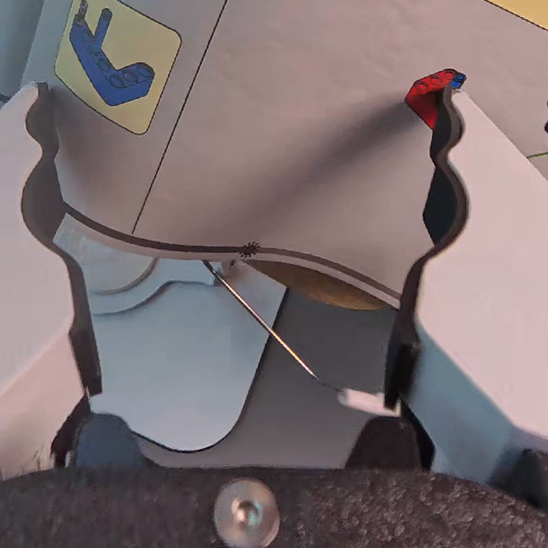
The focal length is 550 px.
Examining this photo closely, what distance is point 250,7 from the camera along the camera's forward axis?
118 mm

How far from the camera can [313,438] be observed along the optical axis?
0.32 m

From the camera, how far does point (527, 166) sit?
0.10 metres

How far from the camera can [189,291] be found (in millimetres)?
351

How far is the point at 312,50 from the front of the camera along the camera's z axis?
4.93 inches

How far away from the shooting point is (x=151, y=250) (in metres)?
0.15

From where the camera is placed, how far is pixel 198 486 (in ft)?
0.19

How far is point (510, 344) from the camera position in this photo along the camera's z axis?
0.07 meters
